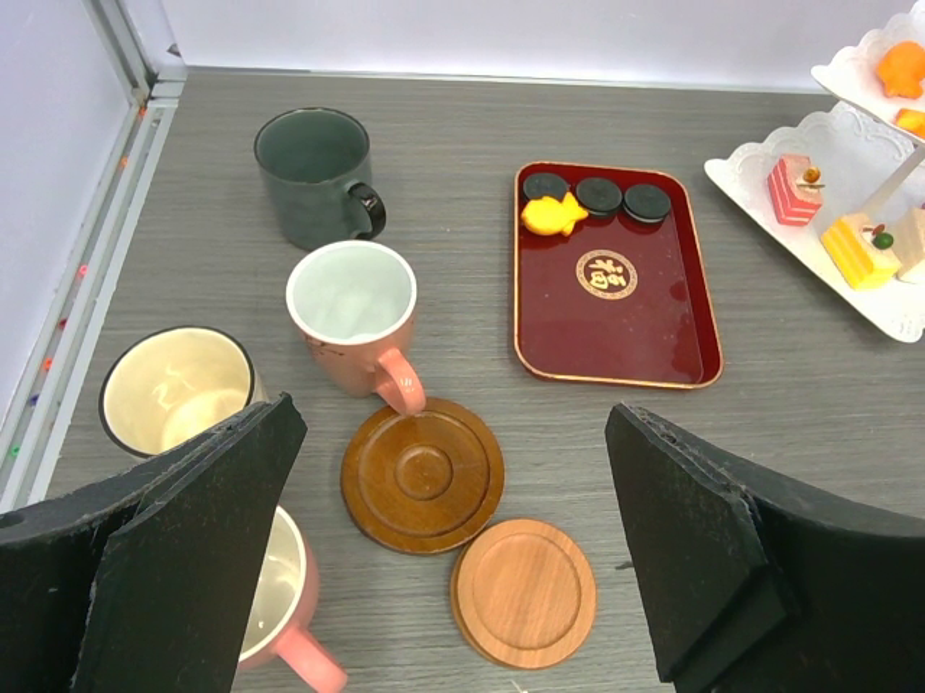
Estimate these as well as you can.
(1) Suppose an object were set at the exact midpoint of the pink mug at x=351, y=289 and the cream mug at x=181, y=378. Would it show up right of the pink mug at x=351, y=289 in the image?
Solution: no
(2) Which way, right or left, should the view swing so the shot moves off the cream mug at x=181, y=378 and onto the pink mug at x=351, y=289?
Solution: right
(3) With the camera turning rightward, would whatever is at the centre of the current view leave the shot earlier or later than the dark green mug at x=310, y=150?
Solution: later
(4) Turning the photo 90 degrees so its left edge becomes the bottom, would the dark green mug at x=310, y=150 be above or below the gripper?
Solution: below
(5) Is the pixel column number of the dark red tray at x=654, y=338 higher than that of the image's centre column?
Solution: yes
